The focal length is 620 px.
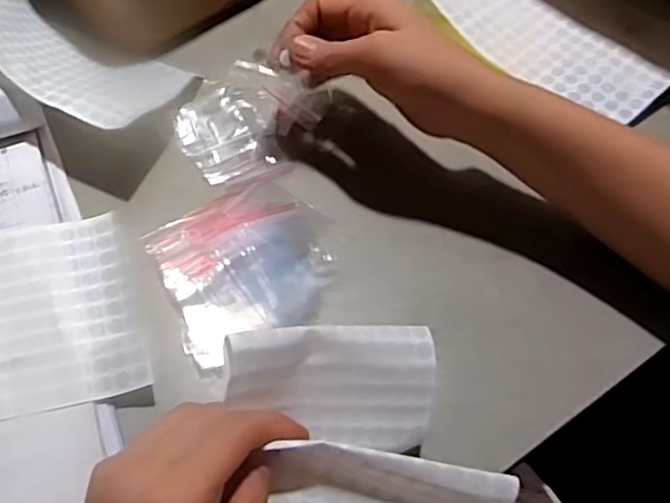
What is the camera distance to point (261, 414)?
0.289 m

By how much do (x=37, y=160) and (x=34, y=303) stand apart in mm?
111

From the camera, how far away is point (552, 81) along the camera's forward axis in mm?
524

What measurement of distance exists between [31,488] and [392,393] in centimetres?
20.0

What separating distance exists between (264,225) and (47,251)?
0.145 metres

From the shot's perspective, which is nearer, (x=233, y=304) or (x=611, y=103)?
(x=233, y=304)

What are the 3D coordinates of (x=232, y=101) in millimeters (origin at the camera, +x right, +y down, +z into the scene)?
(-81, -115, 472)

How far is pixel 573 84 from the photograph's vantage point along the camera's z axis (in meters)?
0.524

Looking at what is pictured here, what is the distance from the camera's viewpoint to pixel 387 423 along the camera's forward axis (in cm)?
33.8

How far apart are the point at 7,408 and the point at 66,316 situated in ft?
0.209

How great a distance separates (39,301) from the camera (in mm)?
369

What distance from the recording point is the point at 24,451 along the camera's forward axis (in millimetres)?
323

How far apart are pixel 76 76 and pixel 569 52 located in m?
0.391

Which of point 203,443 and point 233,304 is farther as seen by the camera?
point 233,304

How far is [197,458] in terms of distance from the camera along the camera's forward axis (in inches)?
10.08

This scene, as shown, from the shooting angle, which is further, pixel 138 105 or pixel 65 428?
pixel 138 105

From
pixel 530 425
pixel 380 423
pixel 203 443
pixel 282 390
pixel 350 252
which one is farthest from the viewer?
pixel 350 252

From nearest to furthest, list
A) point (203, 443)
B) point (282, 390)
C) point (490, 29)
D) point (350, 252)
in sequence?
point (203, 443) → point (282, 390) → point (350, 252) → point (490, 29)

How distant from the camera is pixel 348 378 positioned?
0.321 meters

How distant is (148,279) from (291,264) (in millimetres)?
94

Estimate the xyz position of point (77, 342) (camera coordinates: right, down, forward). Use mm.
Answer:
(-158, 56, 358)

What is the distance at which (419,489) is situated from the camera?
0.306 metres

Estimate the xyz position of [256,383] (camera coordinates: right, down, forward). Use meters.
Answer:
(-0.038, 0.063, 0.292)
